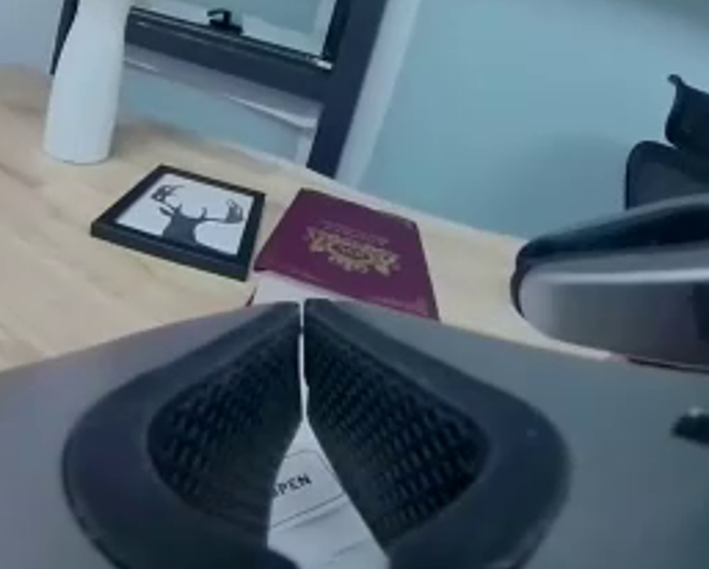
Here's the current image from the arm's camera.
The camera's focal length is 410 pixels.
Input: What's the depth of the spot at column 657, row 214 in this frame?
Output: 16.5 centimetres
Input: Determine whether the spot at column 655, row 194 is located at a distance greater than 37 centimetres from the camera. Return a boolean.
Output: true
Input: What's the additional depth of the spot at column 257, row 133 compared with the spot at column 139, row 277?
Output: 71.0 centimetres
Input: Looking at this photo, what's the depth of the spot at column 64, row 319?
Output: 26.2 centimetres
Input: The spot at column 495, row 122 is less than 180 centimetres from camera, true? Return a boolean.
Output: true
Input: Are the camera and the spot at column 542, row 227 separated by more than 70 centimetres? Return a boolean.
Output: true
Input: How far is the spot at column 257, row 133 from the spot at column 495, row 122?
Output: 63.7 centimetres
